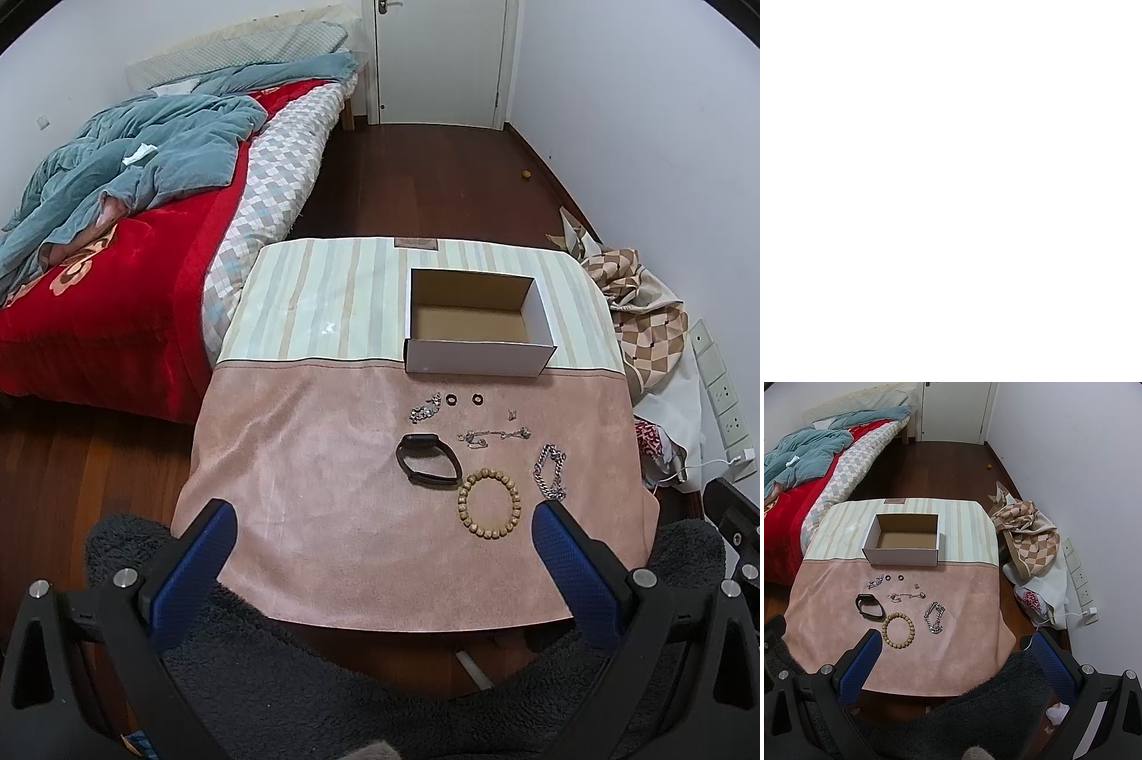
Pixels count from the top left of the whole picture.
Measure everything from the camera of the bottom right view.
In terms of depth, which comes first from the camera: pixel (890, 654) or the tiny charm @ (915, 585)? pixel (890, 654)
Which is farther away in this picture, the open white cardboard box @ (902, 556) or pixel (999, 456)? pixel (999, 456)
Estimate the distance that separates the tiny charm @ (915, 585) and the open white cardboard box @ (902, 556). In cm, please. 7.5
Which object has the greater depth, pixel (888, 448) or pixel (809, 510)? pixel (888, 448)
I'm checking: pixel (1032, 545) further than 50 cm from the camera? Yes or no? Yes.
From the camera, how far is pixel (977, 479), in cm? 146.2
Range to pixel (955, 675), in cm? 32.1
